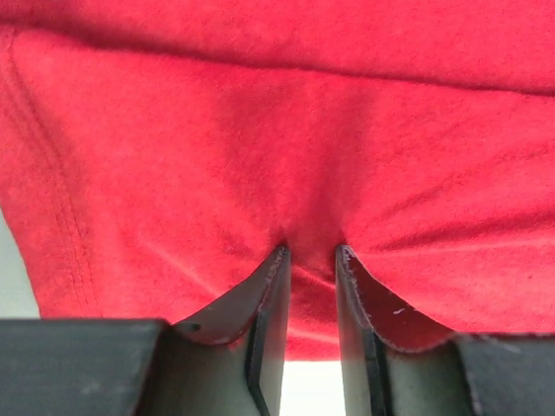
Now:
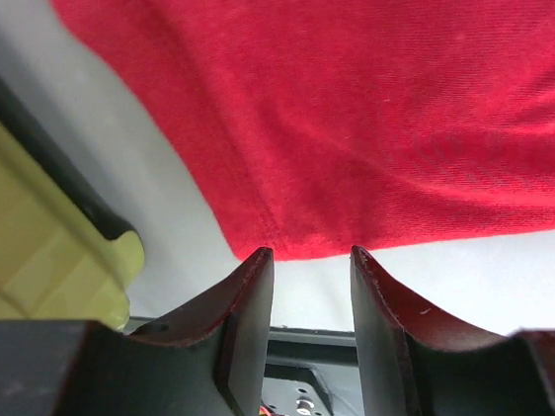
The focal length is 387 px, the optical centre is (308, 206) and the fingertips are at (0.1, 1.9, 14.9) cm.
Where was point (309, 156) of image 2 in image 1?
[155, 274]
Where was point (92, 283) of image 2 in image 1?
out of view
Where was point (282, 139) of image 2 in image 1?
[135, 257]
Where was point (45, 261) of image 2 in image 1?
out of view
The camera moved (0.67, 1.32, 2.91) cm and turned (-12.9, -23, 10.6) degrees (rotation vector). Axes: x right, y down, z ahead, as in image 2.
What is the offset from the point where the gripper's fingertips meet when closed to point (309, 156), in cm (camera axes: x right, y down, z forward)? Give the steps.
In image 1: (155, 274)
Lens distortion: small
Corrected for the turn = (155, 274) rotated by (12.9, 23, -10.6) degrees = (324, 195)
Shift in y = 195 - 156 = 39 px
Pixels from centre = 195 - 206 = -11 px
Depth = (focal length * move down - pixels from centre * move ahead) / shift = (387 * 1.32 - (-11) * 2.91) / 39 = (510.84 - (-32.01)) / 39 = 542.85 / 39 = 13.9 cm
Right of the camera = (x - centre x) * depth / focal length = (309 - 308) * 13.9 / 387 = 0.0 cm
Down from the camera = (y - centre y) * depth / focal length = (156 - 206) * 13.9 / 387 = -1.8 cm
From the fingertips = (right, down, depth) - fingertips = (0.0, -1.8, 13.9) - (0.1, 1.9, 14.9) = (-0.1, -3.7, -1.0) cm
If I closed now, would that point be between the fingertips? no
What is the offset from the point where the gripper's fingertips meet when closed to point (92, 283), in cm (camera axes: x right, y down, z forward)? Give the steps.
In image 1: out of view, so can't triangulate
Estimated depth ≈ 16.9 cm
Right of the camera = (x - centre x) * depth / focal length = (92 - 308) * 16.9 / 387 = -9.4 cm
Down from the camera = (y - centre y) * depth / focal length = (283 - 206) * 16.9 / 387 = 3.4 cm
From the fingertips = (right, down, depth) - fingertips = (-9.4, 3.4, 16.9) - (0.1, 1.9, 14.9) = (-9.5, 1.5, 2.0) cm
If I closed now, would that point be between the fingertips? no
